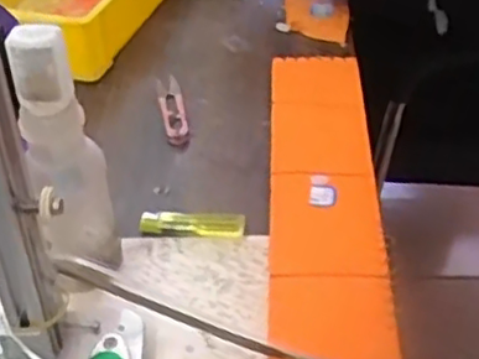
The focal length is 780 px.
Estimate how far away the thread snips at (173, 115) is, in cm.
70.9
